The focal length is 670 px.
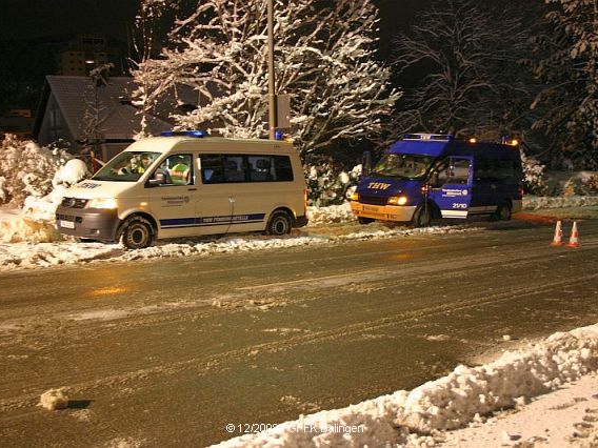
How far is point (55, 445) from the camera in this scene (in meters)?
4.59

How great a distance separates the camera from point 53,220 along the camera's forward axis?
15.9 metres

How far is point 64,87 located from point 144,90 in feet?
53.1

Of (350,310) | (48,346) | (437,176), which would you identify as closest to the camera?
(48,346)

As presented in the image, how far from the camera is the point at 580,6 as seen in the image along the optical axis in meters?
33.8

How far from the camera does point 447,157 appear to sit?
1821 centimetres

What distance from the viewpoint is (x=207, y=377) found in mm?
6055

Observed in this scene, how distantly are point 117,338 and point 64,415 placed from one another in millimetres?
2074

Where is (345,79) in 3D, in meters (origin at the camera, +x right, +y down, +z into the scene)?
(1.60, -4.94, 22.77)

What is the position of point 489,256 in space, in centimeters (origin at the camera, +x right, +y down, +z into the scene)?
(383, 65, 1346)

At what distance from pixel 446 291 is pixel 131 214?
623cm

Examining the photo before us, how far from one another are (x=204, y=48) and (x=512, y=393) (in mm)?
19759

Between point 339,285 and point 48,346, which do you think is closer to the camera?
point 48,346

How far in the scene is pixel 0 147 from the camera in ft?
66.5

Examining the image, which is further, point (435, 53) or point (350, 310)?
point (435, 53)

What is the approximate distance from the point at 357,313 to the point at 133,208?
235 inches

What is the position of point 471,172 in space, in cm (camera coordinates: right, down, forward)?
(475, -141, 1841)

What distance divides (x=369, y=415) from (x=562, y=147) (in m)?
35.1

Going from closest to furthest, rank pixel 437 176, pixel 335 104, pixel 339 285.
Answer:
pixel 339 285 → pixel 437 176 → pixel 335 104

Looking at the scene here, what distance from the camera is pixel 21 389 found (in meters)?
5.59

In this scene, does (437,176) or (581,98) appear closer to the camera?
(437,176)

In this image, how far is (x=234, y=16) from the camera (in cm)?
2243

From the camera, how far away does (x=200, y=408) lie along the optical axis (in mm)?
5309
